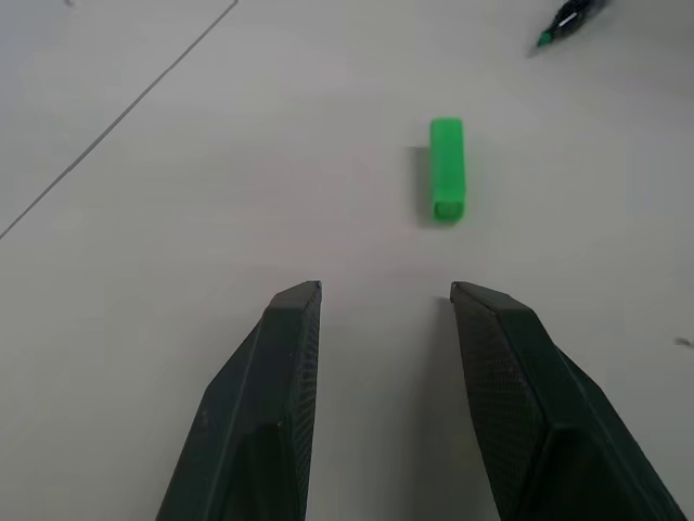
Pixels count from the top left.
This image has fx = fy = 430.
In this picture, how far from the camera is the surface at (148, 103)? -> 16.2 centimeters
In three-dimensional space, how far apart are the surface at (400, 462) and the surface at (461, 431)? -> 1.3 centimeters
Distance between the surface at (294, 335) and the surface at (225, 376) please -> 1.5 centimeters
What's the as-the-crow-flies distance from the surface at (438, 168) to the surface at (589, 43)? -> 9.7 centimeters
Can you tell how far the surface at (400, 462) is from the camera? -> 8.3 centimeters
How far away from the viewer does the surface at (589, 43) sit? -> 15.9 centimeters
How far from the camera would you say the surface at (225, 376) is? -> 6.8 centimeters
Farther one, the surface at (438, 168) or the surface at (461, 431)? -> The surface at (438, 168)
